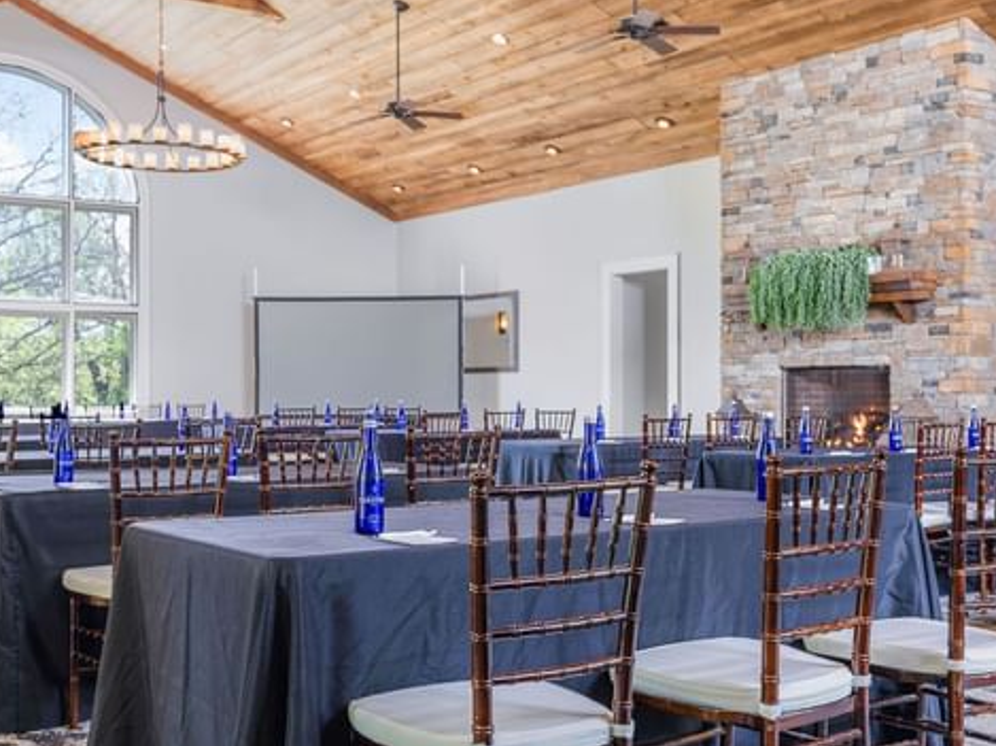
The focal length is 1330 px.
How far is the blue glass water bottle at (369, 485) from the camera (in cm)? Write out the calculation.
Endpoints: (370, 421), (370, 536)
Physical span ≈ 25.2 cm
Span in the image = 536 − 421 = 115 px
Depth = focal length × physical span / span in the image = 1330 × 25.2 / 115 = 291.4 cm
